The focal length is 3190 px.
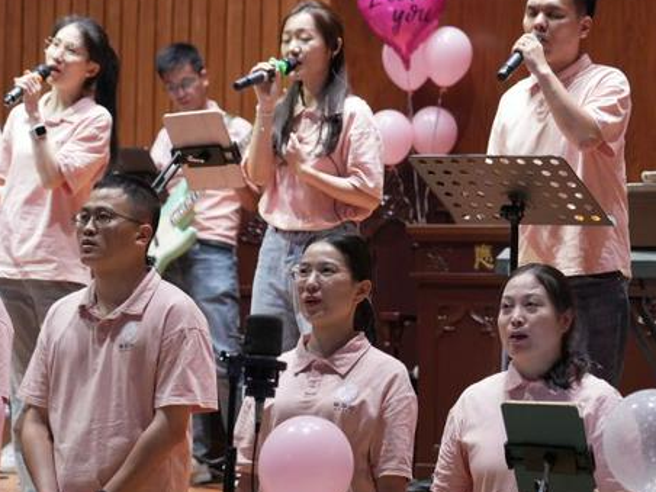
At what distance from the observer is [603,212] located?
7.72m

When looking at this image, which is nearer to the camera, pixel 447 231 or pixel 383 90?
pixel 447 231

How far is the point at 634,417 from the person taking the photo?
5.89 meters

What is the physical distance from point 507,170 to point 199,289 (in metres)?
5.04

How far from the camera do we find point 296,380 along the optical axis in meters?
6.93

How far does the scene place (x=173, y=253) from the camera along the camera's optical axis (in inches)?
479

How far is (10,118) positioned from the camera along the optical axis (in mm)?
9976

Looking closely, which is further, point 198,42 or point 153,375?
point 198,42

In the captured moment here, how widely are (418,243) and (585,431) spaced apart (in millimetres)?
6267

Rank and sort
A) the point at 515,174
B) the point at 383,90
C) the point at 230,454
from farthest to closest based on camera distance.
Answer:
1. the point at 383,90
2. the point at 515,174
3. the point at 230,454

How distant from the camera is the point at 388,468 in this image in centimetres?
669

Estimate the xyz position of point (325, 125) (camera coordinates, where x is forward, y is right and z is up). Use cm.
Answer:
(934, -1, 35)

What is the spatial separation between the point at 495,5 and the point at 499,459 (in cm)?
807

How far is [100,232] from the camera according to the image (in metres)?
7.17

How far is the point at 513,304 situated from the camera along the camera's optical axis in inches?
261

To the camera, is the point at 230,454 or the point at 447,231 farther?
the point at 447,231

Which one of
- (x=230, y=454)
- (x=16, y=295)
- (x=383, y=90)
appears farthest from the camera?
(x=383, y=90)

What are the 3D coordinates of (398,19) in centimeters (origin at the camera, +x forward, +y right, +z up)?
(1397, 31, 99)

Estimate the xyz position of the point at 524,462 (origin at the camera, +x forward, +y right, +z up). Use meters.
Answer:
(6.06, 0.37, -0.41)

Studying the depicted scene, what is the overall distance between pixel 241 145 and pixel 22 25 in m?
4.65

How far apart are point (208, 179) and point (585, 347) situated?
1469mm

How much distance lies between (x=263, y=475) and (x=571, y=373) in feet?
2.36

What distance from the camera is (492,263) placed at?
1202 cm
